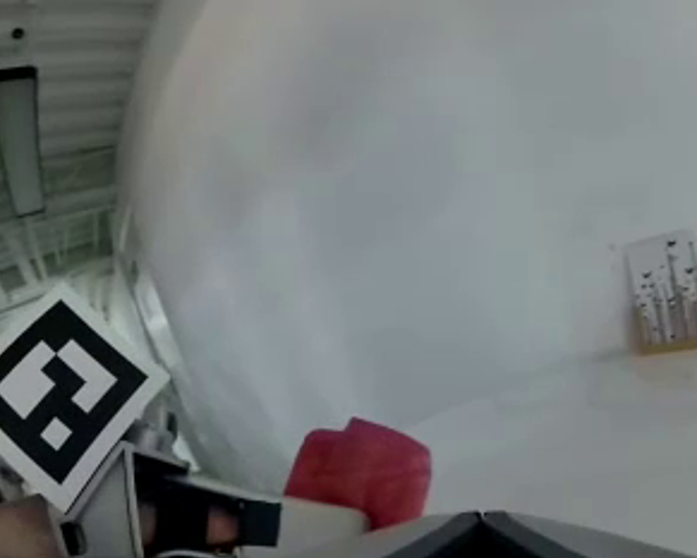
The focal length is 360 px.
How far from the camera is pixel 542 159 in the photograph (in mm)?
433

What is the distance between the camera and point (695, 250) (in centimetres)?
29.4

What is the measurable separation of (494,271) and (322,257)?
428 millimetres

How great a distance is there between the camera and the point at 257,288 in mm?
1131

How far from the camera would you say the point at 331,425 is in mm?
1023

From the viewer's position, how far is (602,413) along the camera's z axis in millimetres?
282

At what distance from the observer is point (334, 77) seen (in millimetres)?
706

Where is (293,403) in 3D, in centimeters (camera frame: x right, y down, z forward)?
(-18.8, 38.8, 116.6)

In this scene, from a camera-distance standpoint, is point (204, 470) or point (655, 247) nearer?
point (655, 247)

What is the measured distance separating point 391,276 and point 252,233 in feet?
1.72

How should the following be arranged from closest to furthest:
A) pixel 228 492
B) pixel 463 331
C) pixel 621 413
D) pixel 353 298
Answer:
pixel 228 492 → pixel 621 413 → pixel 463 331 → pixel 353 298

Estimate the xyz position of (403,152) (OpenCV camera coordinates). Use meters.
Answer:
(0.084, -0.216, 0.612)

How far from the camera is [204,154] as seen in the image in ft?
4.02

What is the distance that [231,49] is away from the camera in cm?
99.5

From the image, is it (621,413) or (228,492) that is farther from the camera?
(621,413)

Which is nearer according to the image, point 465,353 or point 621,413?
point 621,413

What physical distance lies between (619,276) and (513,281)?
0.16 metres

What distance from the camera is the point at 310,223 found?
33.65 inches

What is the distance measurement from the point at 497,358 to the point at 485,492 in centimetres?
31.8

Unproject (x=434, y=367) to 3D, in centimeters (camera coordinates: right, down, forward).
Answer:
(15.7, 16.8, 66.3)

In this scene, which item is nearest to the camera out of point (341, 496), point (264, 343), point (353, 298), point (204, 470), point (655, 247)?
point (341, 496)

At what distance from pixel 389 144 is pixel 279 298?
1.828ft

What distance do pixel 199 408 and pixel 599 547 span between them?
2460mm
